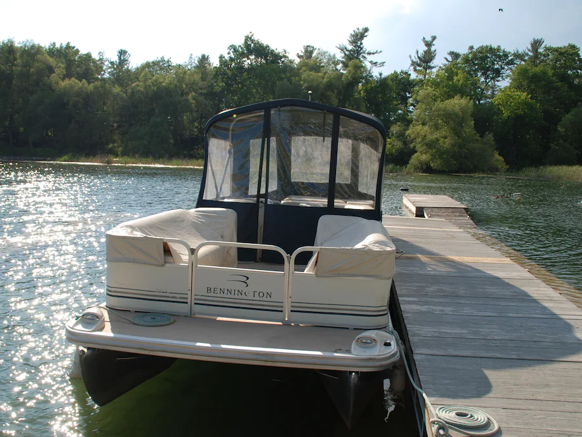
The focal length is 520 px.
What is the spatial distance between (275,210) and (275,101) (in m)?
1.48

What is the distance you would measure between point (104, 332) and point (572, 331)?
467 centimetres

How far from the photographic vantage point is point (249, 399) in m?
5.39

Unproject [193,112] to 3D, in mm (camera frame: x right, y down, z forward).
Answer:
(-13186, -14307, 70777)

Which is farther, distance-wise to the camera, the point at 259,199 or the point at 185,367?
the point at 259,199

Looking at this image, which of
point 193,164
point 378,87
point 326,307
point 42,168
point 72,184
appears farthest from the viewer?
point 378,87

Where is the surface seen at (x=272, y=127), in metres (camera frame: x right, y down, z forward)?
(-0.25, -1.23, 7.10)

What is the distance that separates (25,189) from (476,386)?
25357mm

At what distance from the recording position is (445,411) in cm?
383

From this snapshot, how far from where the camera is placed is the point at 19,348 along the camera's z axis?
657cm

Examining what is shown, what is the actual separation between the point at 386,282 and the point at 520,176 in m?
47.6

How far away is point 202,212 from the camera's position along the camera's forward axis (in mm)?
6347

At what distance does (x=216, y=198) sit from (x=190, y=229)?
5.27ft

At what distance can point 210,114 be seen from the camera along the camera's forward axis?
73.8m

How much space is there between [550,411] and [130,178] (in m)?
34.0

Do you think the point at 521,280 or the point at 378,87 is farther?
the point at 378,87

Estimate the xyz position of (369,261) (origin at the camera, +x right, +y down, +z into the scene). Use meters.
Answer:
(0.68, 0.38, 4.55)

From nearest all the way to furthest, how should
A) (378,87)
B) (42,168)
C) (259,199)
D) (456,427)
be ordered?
(456,427) < (259,199) < (42,168) < (378,87)

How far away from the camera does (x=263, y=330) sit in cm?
459

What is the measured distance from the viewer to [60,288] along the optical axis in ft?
29.6

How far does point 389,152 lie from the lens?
6208 cm

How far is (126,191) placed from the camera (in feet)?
86.5

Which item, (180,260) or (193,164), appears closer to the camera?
(180,260)
